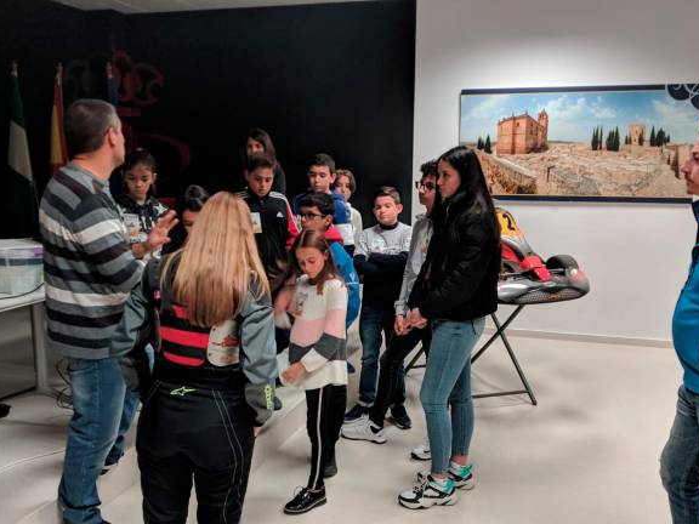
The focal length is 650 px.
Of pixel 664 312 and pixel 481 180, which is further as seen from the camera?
pixel 664 312

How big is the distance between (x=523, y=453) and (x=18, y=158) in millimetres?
4394

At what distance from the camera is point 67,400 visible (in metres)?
3.58

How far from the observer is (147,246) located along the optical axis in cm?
241

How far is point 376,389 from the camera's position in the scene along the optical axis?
11.7 ft

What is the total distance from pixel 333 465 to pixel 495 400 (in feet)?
4.52

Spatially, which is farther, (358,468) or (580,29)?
(580,29)

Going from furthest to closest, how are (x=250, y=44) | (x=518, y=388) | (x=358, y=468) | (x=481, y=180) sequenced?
(x=250, y=44) > (x=518, y=388) > (x=358, y=468) > (x=481, y=180)

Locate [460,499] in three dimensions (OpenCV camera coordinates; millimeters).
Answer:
(479, 1023, 2779)

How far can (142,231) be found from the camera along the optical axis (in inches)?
127

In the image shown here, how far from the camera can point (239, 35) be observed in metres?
6.04

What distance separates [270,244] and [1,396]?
1.87 metres

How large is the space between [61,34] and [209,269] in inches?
212

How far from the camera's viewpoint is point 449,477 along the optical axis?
2.76 m

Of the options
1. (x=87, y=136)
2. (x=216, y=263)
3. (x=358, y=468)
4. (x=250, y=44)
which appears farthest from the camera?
(x=250, y=44)

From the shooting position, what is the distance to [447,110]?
17.7ft

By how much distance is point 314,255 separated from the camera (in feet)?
8.09

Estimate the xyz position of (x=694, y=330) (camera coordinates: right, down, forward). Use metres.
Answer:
(0.94, 0.19, 1.74)

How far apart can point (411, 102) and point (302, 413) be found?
10.5 feet

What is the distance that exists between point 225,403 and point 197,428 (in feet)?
0.31

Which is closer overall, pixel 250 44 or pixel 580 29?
pixel 580 29

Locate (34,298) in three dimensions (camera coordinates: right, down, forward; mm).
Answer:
(-1498, 176, 3115)

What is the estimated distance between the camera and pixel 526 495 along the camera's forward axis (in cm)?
281
